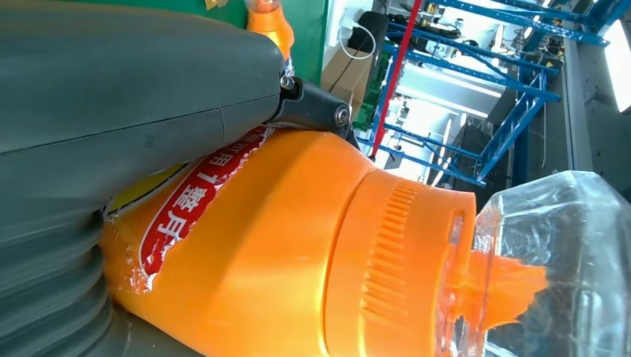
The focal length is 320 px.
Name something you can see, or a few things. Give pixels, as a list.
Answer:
- torn red label [195, 204]

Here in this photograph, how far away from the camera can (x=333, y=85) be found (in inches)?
38.05
